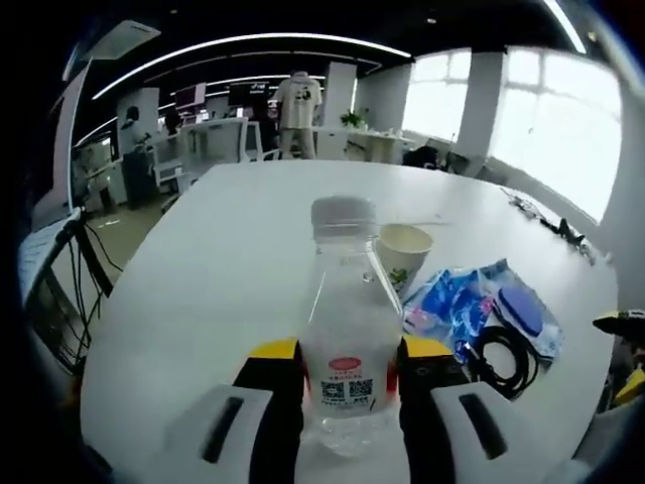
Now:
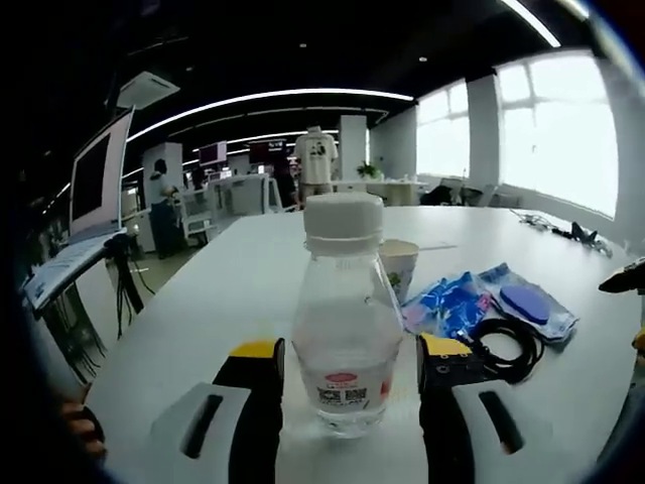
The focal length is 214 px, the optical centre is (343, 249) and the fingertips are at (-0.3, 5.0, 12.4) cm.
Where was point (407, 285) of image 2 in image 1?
[411, 281]
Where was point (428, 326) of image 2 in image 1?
[436, 334]
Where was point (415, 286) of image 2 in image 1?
[418, 280]
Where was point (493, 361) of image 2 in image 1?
[493, 379]
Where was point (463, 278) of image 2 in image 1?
[469, 277]
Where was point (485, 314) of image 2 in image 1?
[486, 320]
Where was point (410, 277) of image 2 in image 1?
[416, 273]
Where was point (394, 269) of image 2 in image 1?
[403, 266]
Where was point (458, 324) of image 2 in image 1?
[463, 333]
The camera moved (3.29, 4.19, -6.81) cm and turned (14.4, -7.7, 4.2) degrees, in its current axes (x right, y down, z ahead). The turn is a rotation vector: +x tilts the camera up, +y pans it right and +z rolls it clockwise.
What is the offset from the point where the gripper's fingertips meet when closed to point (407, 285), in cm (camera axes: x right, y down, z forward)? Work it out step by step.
In image 1: (411, 281)
Lens distortion: small
Without the rotation = (411, 281) rotated by (-14.4, 7.7, -4.2) degrees = (455, 336)
Disparity in y = 336 − 285 = 51 px
Pixels from centre = 336 − 249 = 87 px
Depth = (focal length × move down − pixels from centre × move ahead) ÷ disparity = (214 × 4.19 − 87 × (-6.81)) ÷ 51 = (896.66 − (-592.47)) ÷ 51 = 1489.13 ÷ 51 = 29.2 cm
Right of the camera ≈ 9.1 cm
Down from the camera ≈ 5.2 cm
Offset = (right, down, depth) − fingertips = (9.1, 5.2, 29.2) − (-0.3, 5.0, 12.4) = (9.4, 0.2, 16.8) cm
Would the fingertips close on that exact spot? no
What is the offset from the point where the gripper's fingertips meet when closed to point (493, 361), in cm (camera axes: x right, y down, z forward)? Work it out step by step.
In image 1: (493, 379)
Lens distortion: too large to triangulate
Depth by eye ≈ 16.1 cm
Right of the camera ≈ 15.8 cm
Down from the camera ≈ 11.9 cm
Offset = (right, down, depth) − fingertips = (15.8, 11.9, 16.1) − (-0.3, 5.0, 12.4) = (16.1, 6.9, 3.7) cm
Would the fingertips close on that exact spot? no
